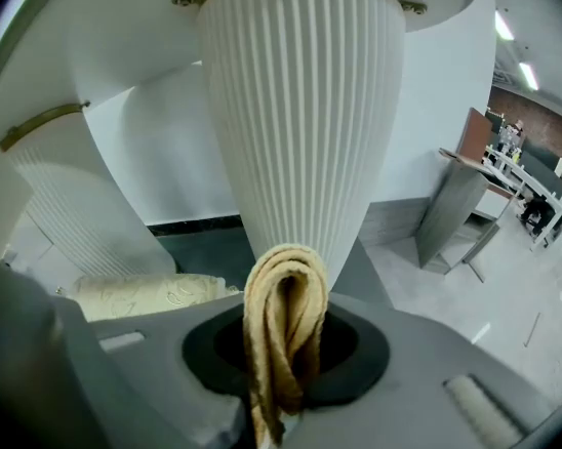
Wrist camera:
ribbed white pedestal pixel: column 303, row 106
